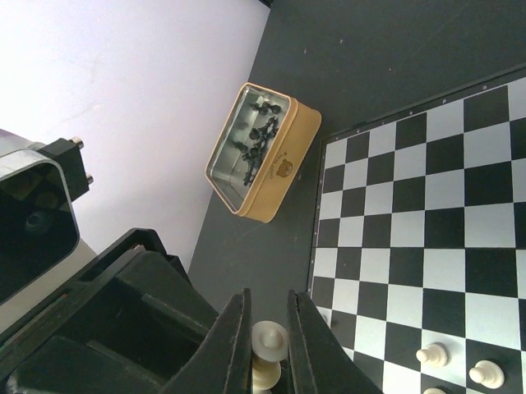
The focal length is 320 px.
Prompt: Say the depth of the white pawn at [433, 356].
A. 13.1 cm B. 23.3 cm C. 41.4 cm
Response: B

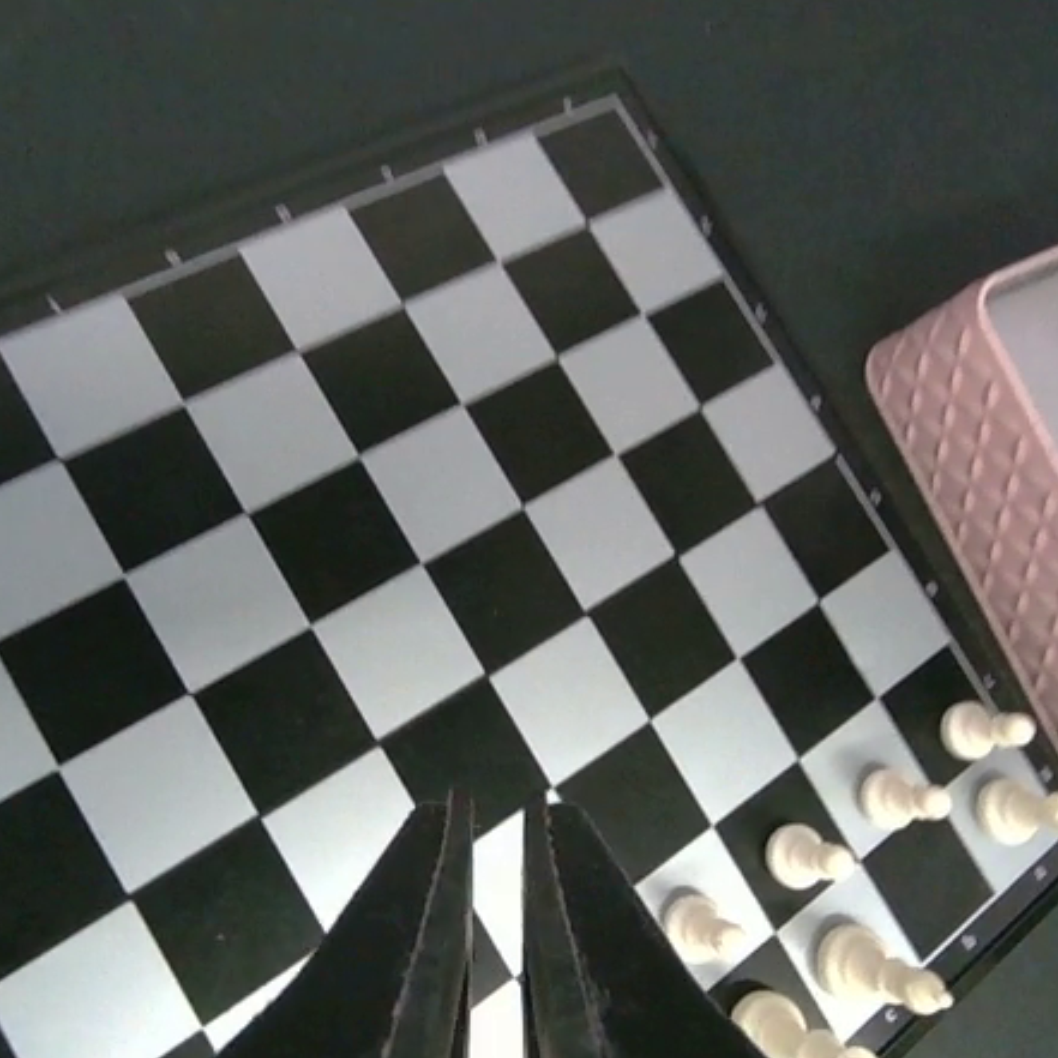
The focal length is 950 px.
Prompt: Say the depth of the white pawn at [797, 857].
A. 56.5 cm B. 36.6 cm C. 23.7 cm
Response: C

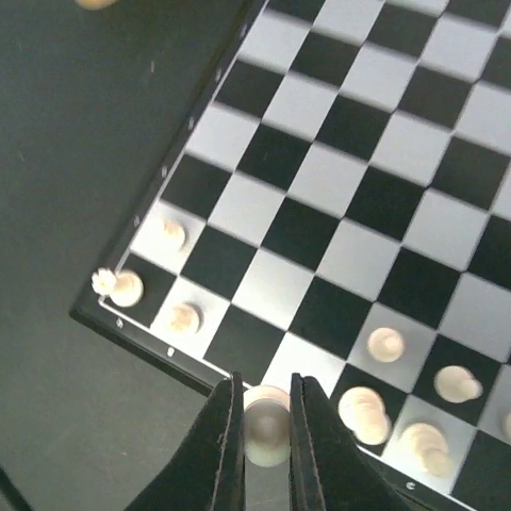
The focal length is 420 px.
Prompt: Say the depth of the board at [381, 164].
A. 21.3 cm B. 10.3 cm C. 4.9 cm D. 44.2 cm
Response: A

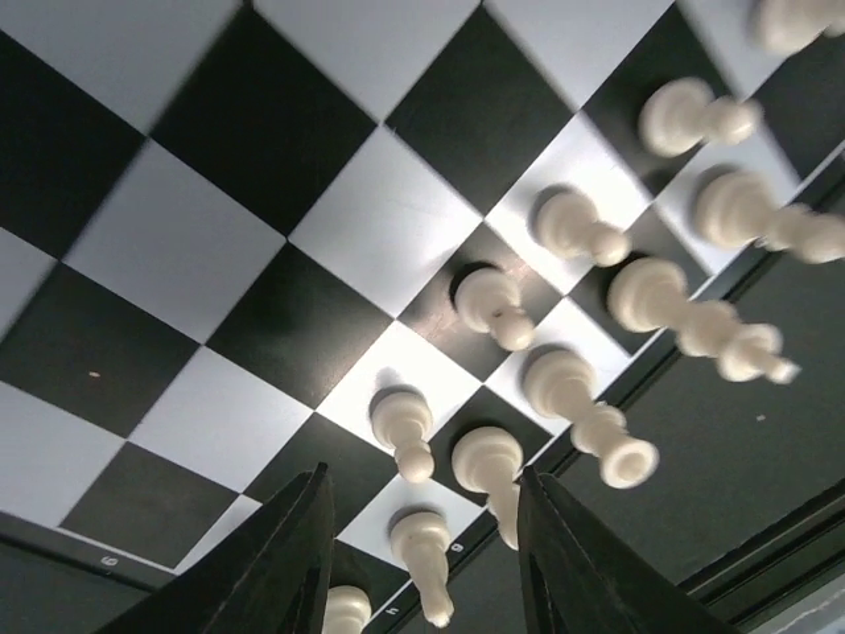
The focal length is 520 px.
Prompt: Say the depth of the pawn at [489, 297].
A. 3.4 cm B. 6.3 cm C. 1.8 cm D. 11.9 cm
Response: D

